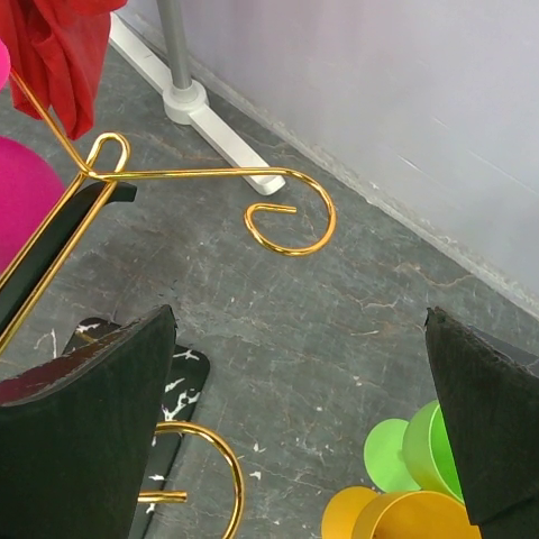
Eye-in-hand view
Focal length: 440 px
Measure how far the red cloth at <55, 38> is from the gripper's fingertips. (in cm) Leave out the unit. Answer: 27.8
